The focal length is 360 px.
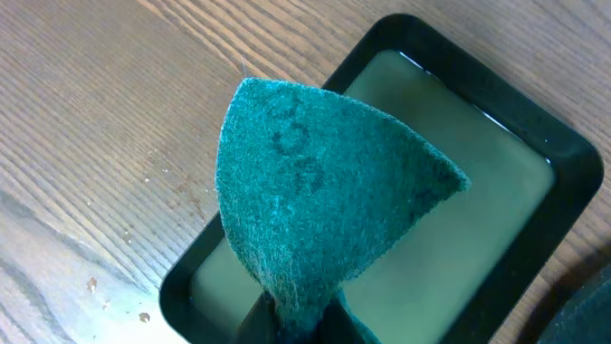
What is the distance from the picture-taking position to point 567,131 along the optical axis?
0.899ft

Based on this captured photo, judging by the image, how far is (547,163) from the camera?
0.28 metres

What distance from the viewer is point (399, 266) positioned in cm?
27.1

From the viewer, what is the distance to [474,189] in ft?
0.92

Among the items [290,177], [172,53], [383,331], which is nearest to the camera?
[290,177]

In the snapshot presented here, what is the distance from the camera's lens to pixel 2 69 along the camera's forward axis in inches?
11.63

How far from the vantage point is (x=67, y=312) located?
265mm

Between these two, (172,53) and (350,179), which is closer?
(350,179)

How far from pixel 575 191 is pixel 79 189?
0.38 metres

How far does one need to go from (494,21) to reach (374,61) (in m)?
0.11

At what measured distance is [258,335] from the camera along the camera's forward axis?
0.07 m

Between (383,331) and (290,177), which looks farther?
(383,331)

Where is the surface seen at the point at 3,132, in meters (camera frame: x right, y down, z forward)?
(-0.245, -0.032, 0.287)

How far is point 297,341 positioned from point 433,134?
0.793ft

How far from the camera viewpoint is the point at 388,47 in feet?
0.97

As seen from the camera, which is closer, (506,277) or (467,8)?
(506,277)

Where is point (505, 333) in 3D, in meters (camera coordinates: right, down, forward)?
(0.147, 0.119, 0.265)

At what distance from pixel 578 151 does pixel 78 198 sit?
387 millimetres

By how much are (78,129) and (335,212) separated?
11.19 inches

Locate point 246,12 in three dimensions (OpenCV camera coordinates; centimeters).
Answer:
(-5.0, -13.2, 30.4)

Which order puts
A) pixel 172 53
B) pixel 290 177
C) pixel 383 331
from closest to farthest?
1. pixel 290 177
2. pixel 383 331
3. pixel 172 53

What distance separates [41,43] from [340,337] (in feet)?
1.16

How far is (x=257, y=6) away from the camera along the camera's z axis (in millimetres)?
305
